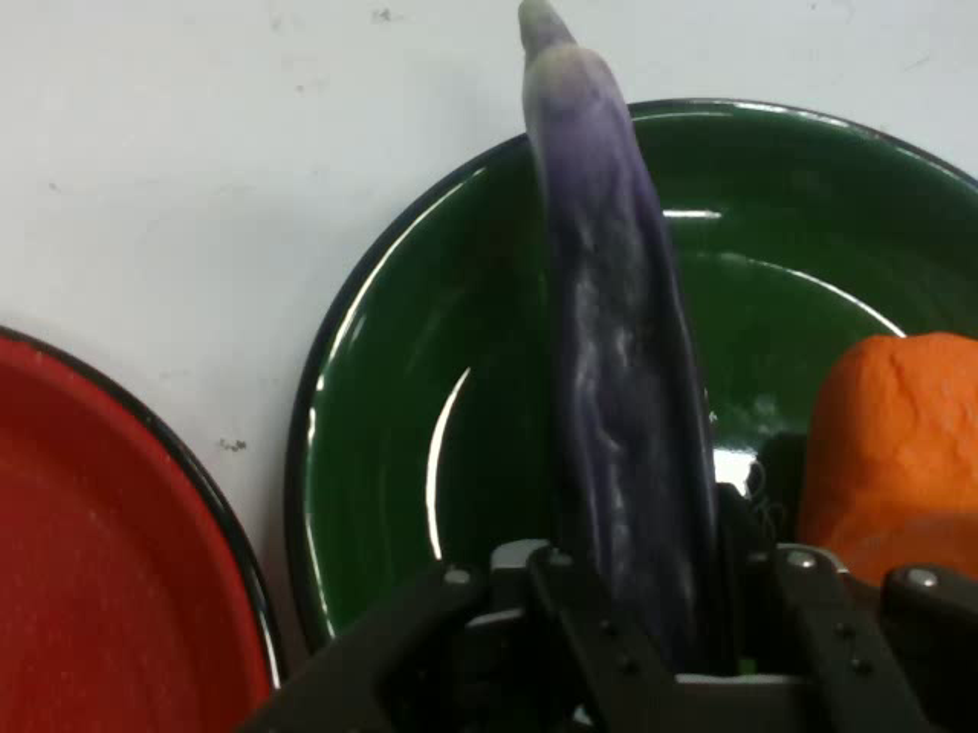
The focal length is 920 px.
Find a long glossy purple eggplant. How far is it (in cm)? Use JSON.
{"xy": [636, 451], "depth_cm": 16.5}
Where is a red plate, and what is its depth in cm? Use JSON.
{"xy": [138, 626], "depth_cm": 22.7}
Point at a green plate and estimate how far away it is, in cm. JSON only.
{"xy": [822, 232], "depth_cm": 27.0}
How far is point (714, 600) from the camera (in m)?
0.15
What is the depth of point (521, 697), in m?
0.14
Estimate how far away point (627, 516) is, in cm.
16.2
